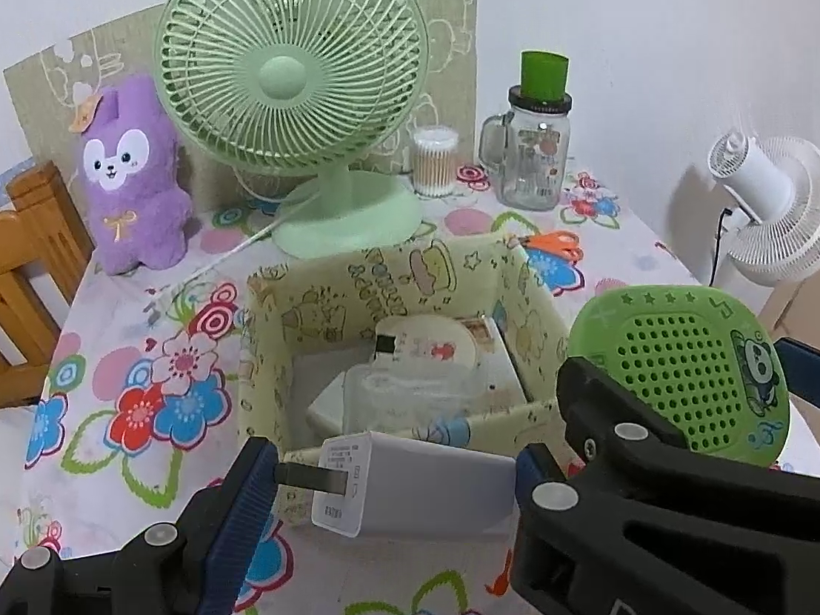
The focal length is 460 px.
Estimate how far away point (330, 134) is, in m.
0.335
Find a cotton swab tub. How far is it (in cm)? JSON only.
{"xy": [433, 161], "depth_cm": 52.1}
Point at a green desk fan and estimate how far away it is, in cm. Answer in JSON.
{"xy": [292, 69], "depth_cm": 28.2}
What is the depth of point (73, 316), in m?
0.442
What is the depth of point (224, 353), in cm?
39.1
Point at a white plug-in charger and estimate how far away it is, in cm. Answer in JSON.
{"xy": [425, 494], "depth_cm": 10.2}
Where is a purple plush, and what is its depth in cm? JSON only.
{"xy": [129, 181], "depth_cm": 41.9}
